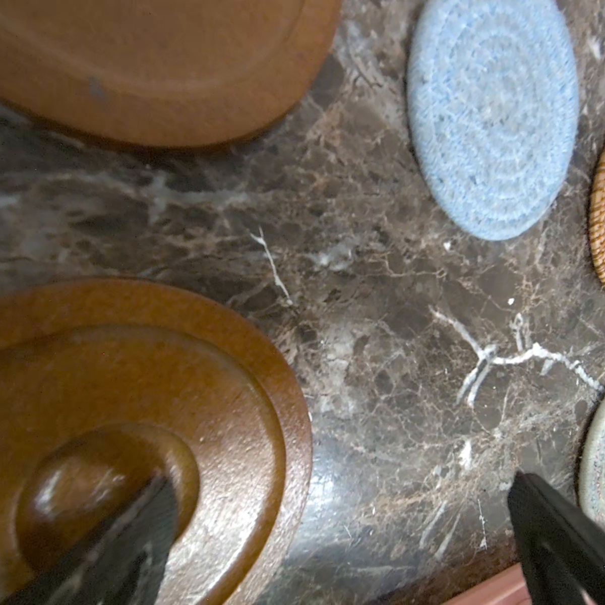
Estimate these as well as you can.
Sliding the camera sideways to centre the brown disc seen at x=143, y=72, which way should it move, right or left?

left

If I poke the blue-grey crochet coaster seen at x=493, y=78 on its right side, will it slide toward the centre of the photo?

yes

